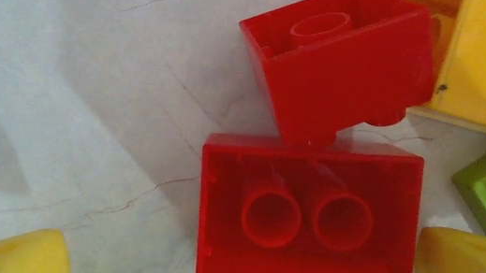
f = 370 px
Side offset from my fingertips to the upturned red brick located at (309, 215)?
1.5 centimetres to the right

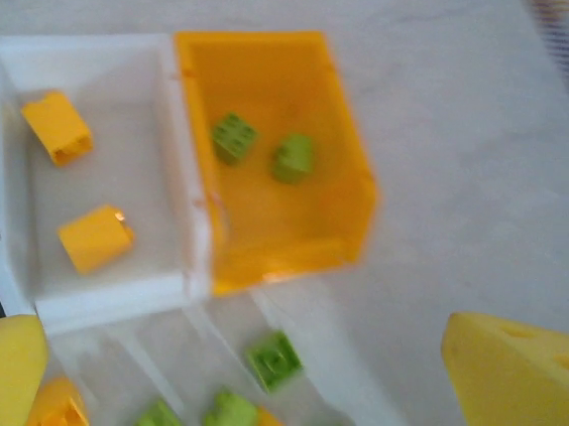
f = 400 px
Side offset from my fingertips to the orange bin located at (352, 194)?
8.2 centimetres to the right

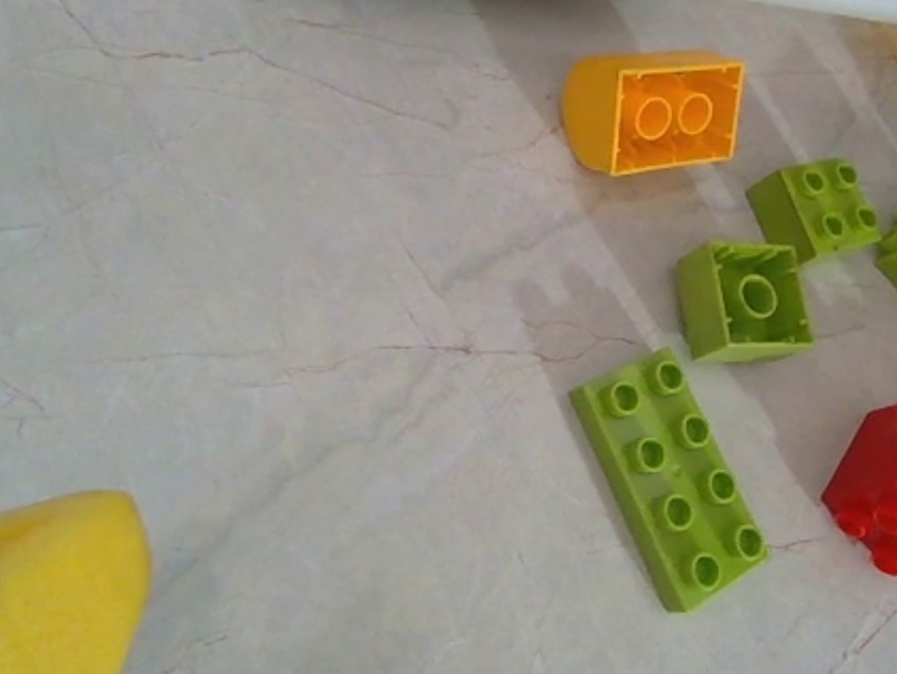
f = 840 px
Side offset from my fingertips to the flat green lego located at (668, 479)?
3.0 centimetres to the right

